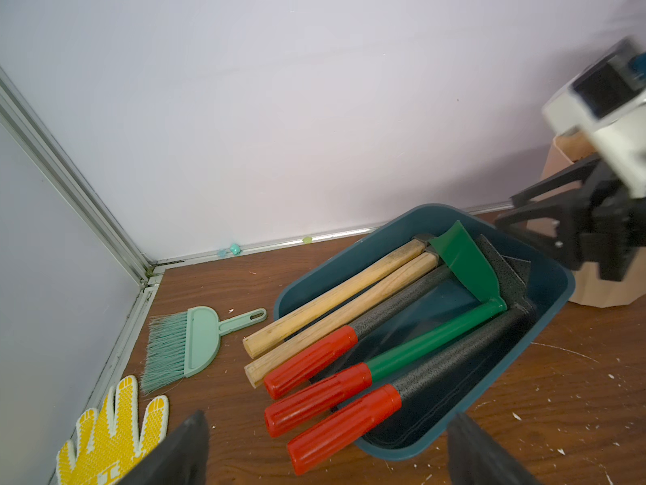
Which would the camera see as farther away: point 437,232 or point 585,85? Return JSON. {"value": "point 437,232"}
Find which of point 505,45 and point 584,413 lies farther from the camera. Return JSON. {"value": "point 505,45"}
What's the as-the-crow-flies distance from point 584,413 to point 437,232 in inches? Return JSON. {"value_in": 11.6}
